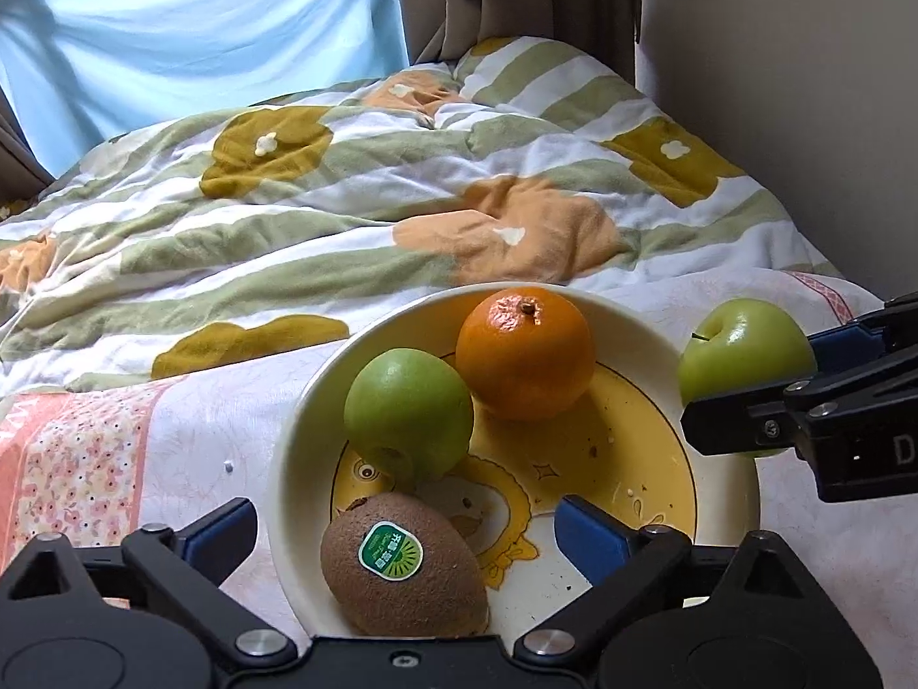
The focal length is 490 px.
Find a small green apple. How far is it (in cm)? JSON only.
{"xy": [410, 419], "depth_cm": 18.4}
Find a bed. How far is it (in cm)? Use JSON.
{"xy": [348, 213], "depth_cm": 66.7}
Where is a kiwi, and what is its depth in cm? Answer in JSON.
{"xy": [404, 573], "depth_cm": 15.2}
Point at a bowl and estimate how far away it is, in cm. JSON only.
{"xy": [733, 481], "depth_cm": 16.4}
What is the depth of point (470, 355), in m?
0.203
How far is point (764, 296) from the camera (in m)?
0.255
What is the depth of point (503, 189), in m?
0.638
